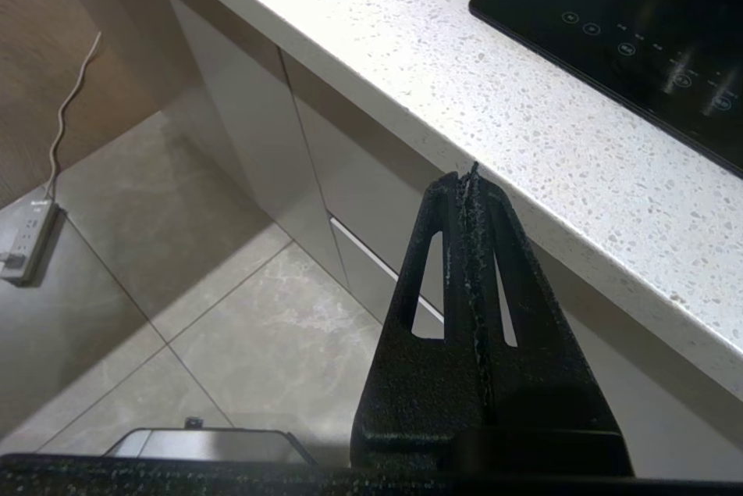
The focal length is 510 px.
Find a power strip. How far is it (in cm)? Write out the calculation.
Position in the image: (42, 209)
Edge pixels: (14, 283), (46, 199)
Span in the image = √((46 - 14)² + (283 - 199)²) = 90 px
True span ≈ 22.0 cm
Distance from the camera = focal length · true span / span in the image = 510 · 22.0 / 90 = 124.7 cm
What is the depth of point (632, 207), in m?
0.308
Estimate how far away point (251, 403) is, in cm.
103.7
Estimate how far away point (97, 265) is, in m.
1.182
